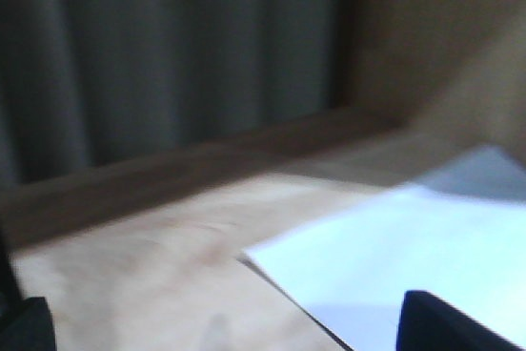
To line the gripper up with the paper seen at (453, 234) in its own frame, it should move 16.9 centimeters to the right and 7.4 centimeters down.
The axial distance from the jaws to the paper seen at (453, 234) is 21.1 centimeters.
